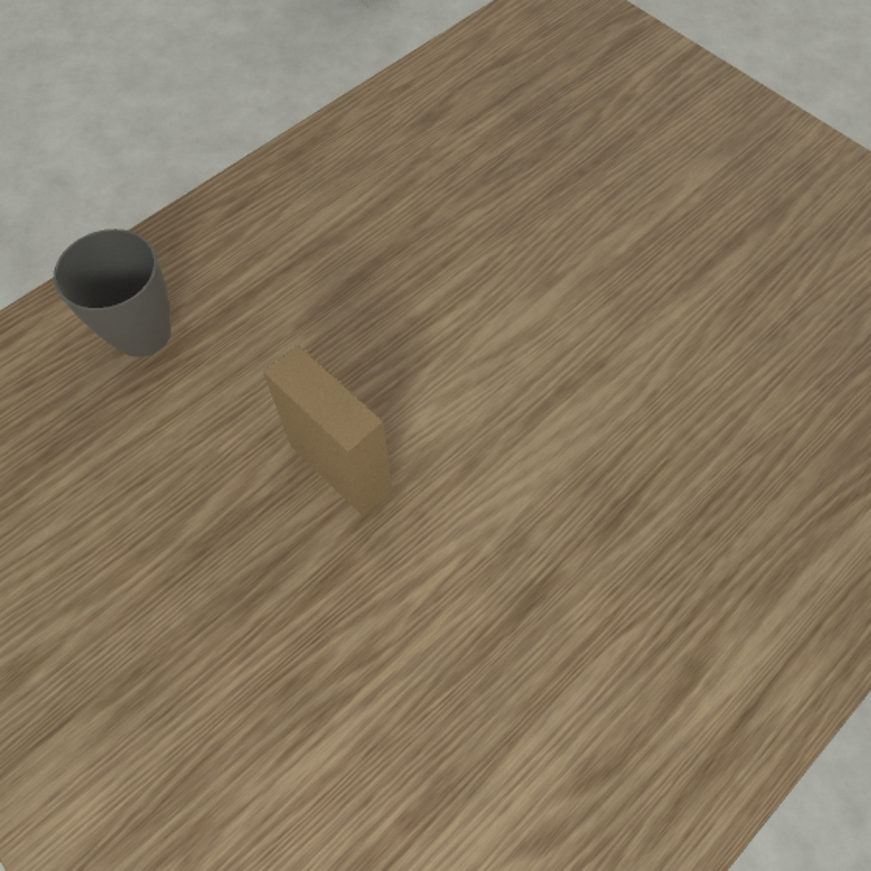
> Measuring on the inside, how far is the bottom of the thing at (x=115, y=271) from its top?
0.09 metres
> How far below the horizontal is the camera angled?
63 degrees
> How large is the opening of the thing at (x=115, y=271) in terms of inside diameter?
0.07 metres
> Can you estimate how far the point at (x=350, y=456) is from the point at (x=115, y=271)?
0.30 metres
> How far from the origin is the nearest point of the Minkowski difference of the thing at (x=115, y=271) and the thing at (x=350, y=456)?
0.14 metres
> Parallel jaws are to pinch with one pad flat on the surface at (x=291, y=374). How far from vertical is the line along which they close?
0 degrees
